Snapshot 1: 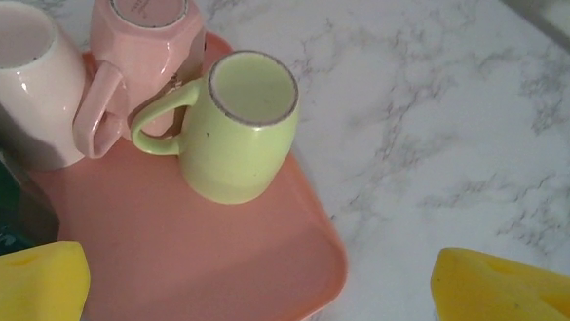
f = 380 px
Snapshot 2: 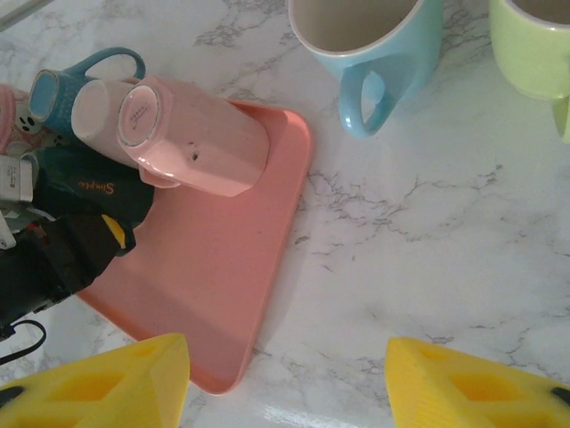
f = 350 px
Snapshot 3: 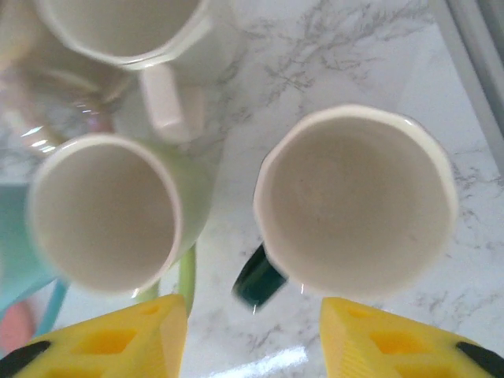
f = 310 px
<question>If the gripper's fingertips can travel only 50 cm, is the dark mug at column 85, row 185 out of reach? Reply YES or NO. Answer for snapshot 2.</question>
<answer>NO.</answer>
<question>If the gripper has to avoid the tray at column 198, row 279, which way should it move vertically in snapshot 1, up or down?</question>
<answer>Up.</answer>
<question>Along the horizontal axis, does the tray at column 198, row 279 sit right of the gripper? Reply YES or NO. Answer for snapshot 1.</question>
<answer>NO.</answer>
